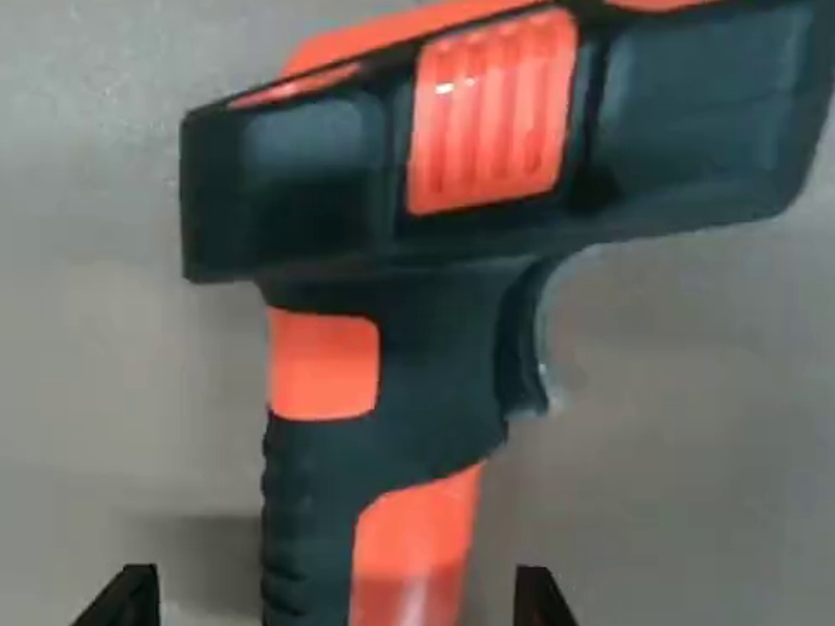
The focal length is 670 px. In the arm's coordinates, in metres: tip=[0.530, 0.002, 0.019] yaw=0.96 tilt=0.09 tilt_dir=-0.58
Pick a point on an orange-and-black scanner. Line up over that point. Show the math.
Orange-and-black scanner: at (401, 189)
Spot straight below the gripper: (339, 581)
Offset right in the picture ~ 0.012 m
Offset up in the picture ~ 0.087 m
Picture right, in the arm's axes = (cos(yaw), sin(yaw)) = (cos(0.96), sin(0.96)) = (0.574, 0.819)
Picture up, in the arm's axes = (-sin(yaw), cos(yaw)) = (-0.819, 0.574)
Move = offset right * picture right + offset up * picture up = 0.012 * (0.574, 0.819) + 0.087 * (-0.819, 0.574) = (-0.064, 0.060) m
Goal = tip + move = (0.530, 0.002) + (-0.064, 0.060) = (0.466, 0.062) m
Length of the move = sqrt((-0.064)**2 + 0.060**2) = 0.088 m
Lined up already (within 0.02 m)? 0.088 >= 0.02, so no
